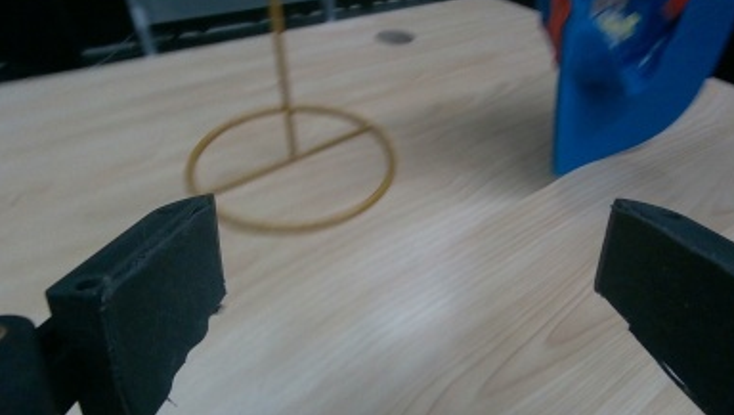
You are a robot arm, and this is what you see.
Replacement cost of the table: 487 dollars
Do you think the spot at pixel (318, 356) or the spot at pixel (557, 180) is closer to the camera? The spot at pixel (318, 356)
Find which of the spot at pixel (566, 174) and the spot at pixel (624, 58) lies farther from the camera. The spot at pixel (566, 174)
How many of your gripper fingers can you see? Two
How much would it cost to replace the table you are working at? 487 dollars
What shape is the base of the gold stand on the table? It is a ring with a straight bar across it.
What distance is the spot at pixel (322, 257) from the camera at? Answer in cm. About 25.8cm
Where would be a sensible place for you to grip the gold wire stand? By its upright rod
